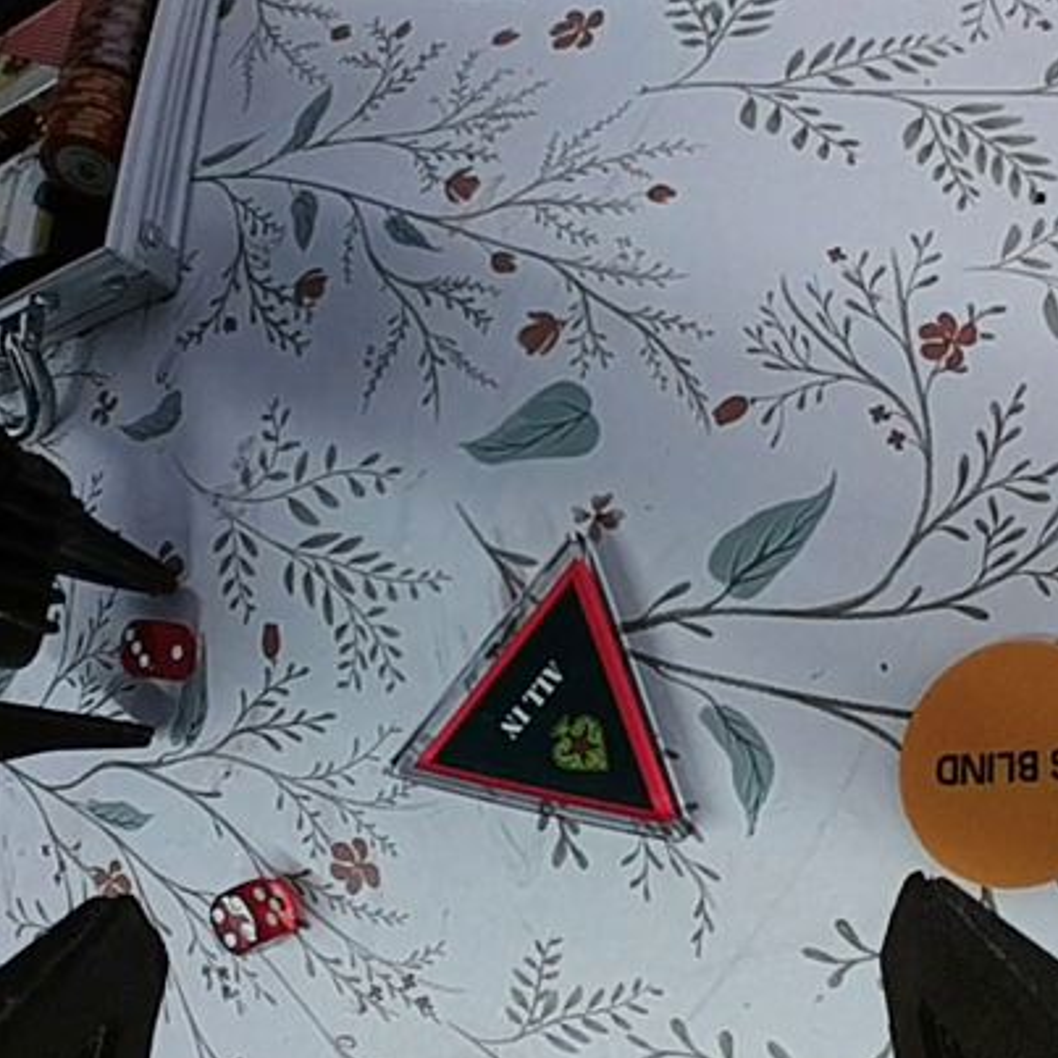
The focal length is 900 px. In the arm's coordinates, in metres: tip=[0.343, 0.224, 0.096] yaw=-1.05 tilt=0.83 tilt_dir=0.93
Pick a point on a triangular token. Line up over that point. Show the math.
Triangular token: at (539, 723)
Where the gripper would land: (690, 863)
Offset right in the picture ≈ -0.030 m
Offset up in the picture ≈ 0.031 m
Picture right, in the arm's axes = (cos(yaw), sin(yaw)) = (cos(-1.05), sin(-1.05)) = (0.498, -0.867)
Picture up, in the arm's axes = (-sin(yaw), cos(yaw)) = (0.867, 0.498)
Move = offset right × picture right + offset up × picture up = -0.030 × (0.498, -0.867) + 0.031 × (0.867, 0.498) = (0.012, 0.041) m
Target = tip + move = (0.343, 0.224) + (0.012, 0.041) = (0.355, 0.265) m
Distance to move = √(0.012² + 0.041²) = 0.043 m
Lined up before the move (within 0.02 m)? 0.043 ≥ 0.02, so no
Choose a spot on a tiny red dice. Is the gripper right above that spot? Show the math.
Tiny red dice: at (161, 649)
Where the gripper would land: (690, 863)
Offset right in the picture ≈ -0.134 m
Offset up in the picture ≈ 0.052 m
Picture right, in the arm's axes = (cos(yaw), sin(yaw)) = (cos(-1.05), sin(-1.05)) = (0.498, -0.867)
Picture up, in the arm's axes = (-sin(yaw), cos(yaw)) = (0.867, 0.498)
Move = offset right × picture right + offset up × picture up = -0.134 × (0.498, -0.867) + 0.052 × (0.867, 0.498) = (-0.022, 0.142) m
Target = tip + move = (0.343, 0.224) + (-0.022, 0.142) = (0.321, 0.366) m
Distance to move = √((-0.022)² + 0.142²) = 0.144 m
Lined up (within 0.02 m)? 0.144 ≥ 0.02, so no
